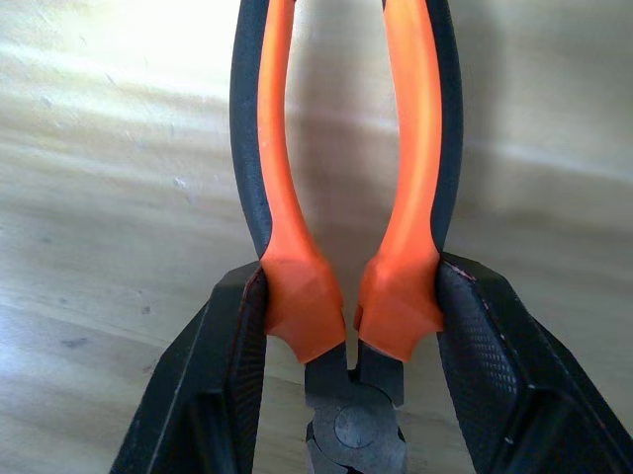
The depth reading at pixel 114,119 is 5.0 in.
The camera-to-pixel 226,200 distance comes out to 4.8 in.
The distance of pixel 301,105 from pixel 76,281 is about 3.6 in.
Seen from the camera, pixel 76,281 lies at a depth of 4.9 in.
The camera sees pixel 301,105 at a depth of 4.7 in.
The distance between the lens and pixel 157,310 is 4.8 in.
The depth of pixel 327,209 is 4.6 in.
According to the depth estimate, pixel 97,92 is 5.1 in from the camera.
